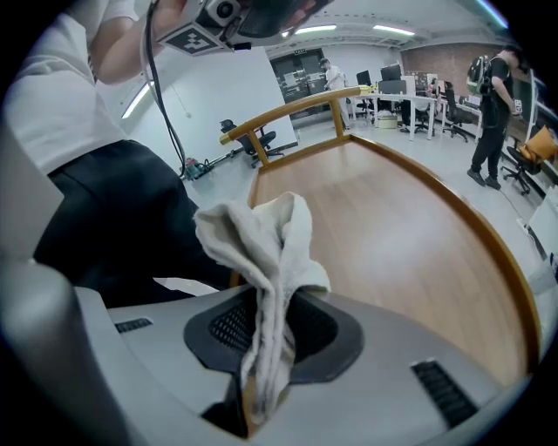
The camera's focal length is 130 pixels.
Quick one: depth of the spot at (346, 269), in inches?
It's roughly 4.5 in from the lens.
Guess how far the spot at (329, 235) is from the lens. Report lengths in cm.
Depth: 14.7 cm.
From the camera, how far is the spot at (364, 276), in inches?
It's roughly 4.0 in from the lens.
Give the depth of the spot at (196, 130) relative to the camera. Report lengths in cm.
About 229.6 cm.
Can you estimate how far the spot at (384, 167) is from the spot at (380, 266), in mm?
About 182 mm, straight-line.
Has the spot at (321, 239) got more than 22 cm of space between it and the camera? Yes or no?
no
